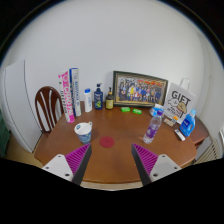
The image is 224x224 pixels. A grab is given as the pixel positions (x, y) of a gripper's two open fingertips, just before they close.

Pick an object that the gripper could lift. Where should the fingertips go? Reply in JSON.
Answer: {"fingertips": [[152, 113], [164, 119]]}

